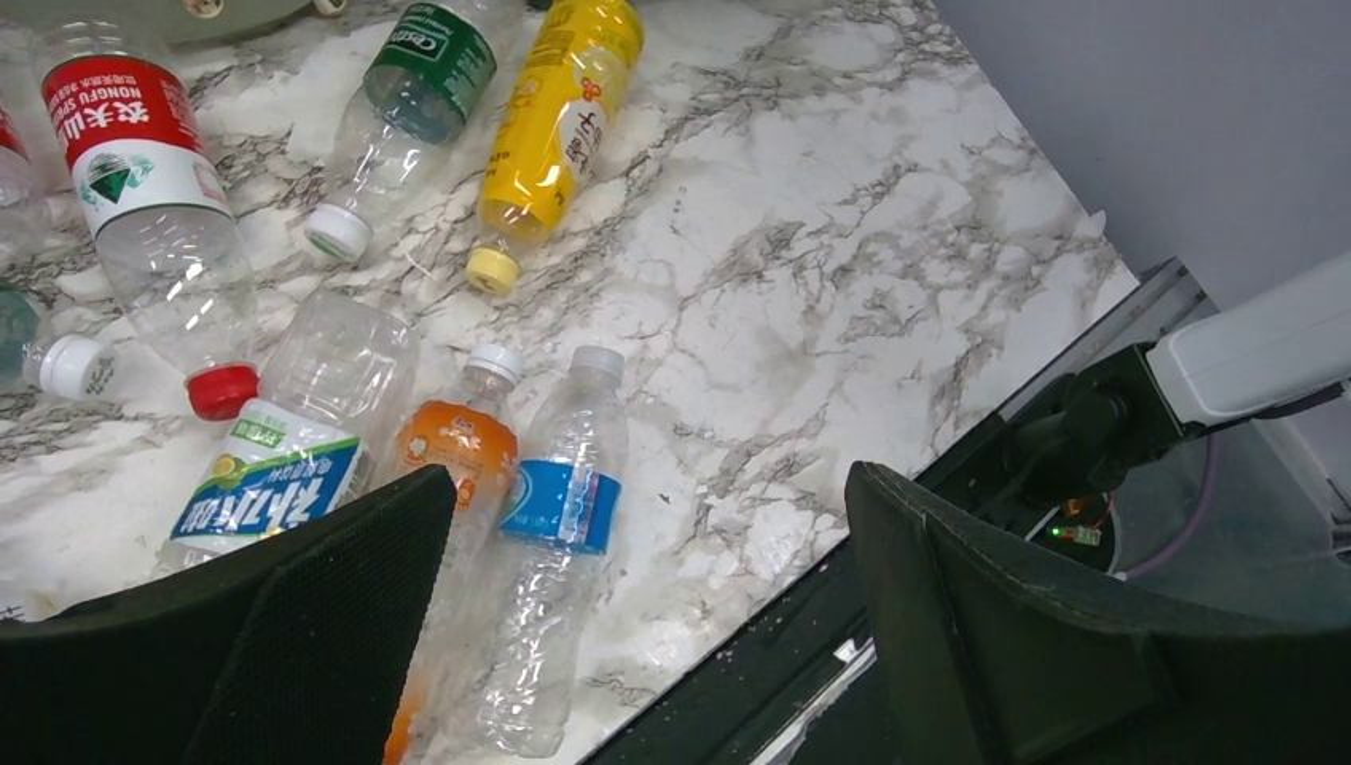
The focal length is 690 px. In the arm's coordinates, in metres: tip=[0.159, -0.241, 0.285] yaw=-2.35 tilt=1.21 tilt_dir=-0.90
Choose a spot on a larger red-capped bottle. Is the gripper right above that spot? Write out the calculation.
Larger red-capped bottle: pixel (120, 107)
Going straight down, the gripper lands at: (531, 562)
Error right in the image ≈ -0.220 m
Error up in the image ≈ 0.217 m
Image right, in the arm's axes = (cos(yaw), sin(yaw)) = (cos(-2.35), sin(-2.35)) = (-0.703, -0.711)
Image up, in the arm's axes = (-sin(yaw), cos(yaw)) = (0.711, -0.703)
Move = error right · image right + error up · image up = -0.220 · (-0.703, -0.711) + 0.217 · (0.711, -0.703) = (0.309, 0.004) m
New position = tip + move = (0.159, -0.241) + (0.309, 0.004) = (0.468, -0.237) m
Distance to move = √(0.309² + 0.004²) = 0.309 m
Lined up (within 0.02 m)? 0.309 ≥ 0.02, so no
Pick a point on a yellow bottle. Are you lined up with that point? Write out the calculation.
Yellow bottle: pixel (564, 102)
Going straight down, the gripper lands at: (531, 562)
Error right in the image ≈ 0.002 m
Error up in the image ≈ 0.279 m
Image right, in the arm's axes = (cos(yaw), sin(yaw)) = (cos(-2.35), sin(-2.35)) = (-0.703, -0.711)
Image up, in the arm's axes = (-sin(yaw), cos(yaw)) = (0.711, -0.703)
Move = error right · image right + error up · image up = 0.002 · (-0.703, -0.711) + 0.279 · (0.711, -0.703) = (0.197, -0.198) m
New position = tip + move = (0.159, -0.241) + (0.197, -0.198) = (0.356, -0.439) m
Distance to move = √(0.197² + (-0.198)²) = 0.279 m
Lined up (within 0.02 m)? 0.279 ≥ 0.02, so no
